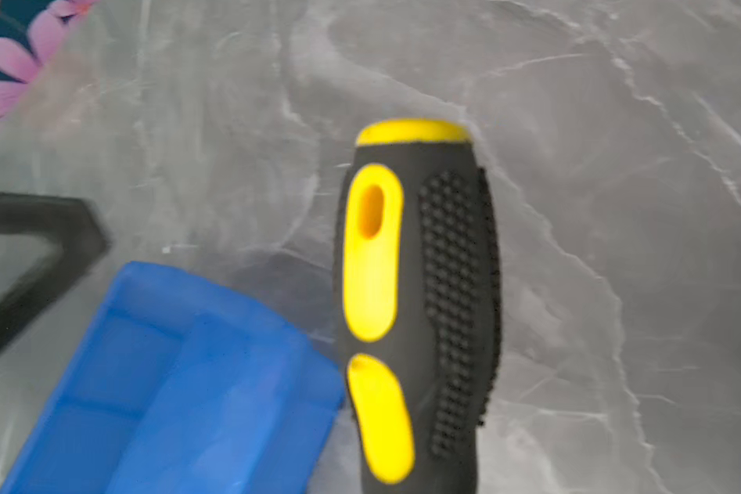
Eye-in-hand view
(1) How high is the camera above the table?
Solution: ~10.0 in.
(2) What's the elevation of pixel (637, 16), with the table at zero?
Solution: ~0.0 in.
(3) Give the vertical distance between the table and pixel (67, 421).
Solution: ~1.9 in.
